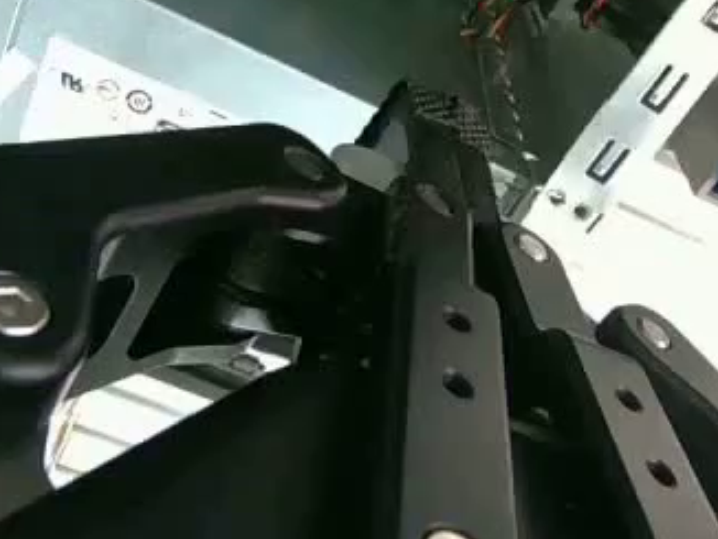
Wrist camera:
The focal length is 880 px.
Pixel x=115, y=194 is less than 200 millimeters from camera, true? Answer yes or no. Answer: Yes
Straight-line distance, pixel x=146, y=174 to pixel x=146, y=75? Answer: 126 millimeters
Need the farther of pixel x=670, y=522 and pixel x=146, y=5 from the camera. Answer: Pixel x=146, y=5
